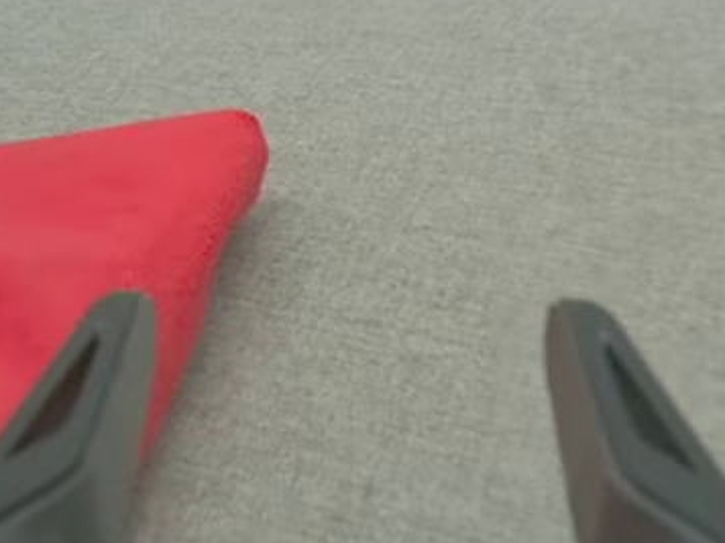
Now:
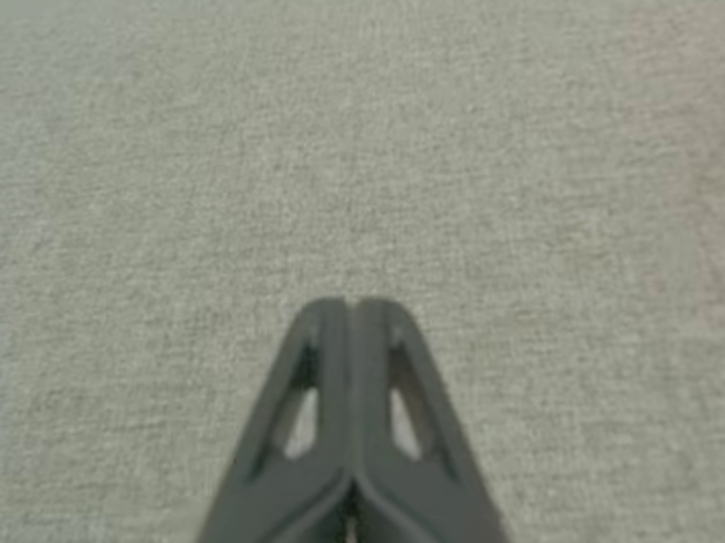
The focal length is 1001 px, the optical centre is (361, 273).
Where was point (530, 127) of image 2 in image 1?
out of view
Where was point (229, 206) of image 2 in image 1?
out of view
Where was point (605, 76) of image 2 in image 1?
out of view
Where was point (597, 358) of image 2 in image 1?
out of view
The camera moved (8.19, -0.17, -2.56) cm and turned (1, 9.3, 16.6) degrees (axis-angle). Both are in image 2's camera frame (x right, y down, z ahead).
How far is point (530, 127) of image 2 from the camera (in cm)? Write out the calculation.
Match in image 1: out of view, so can't triangulate
Depth: about 24.0 cm
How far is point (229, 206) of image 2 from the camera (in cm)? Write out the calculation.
Match in image 1: out of view, so can't triangulate
Depth: about 24.1 cm
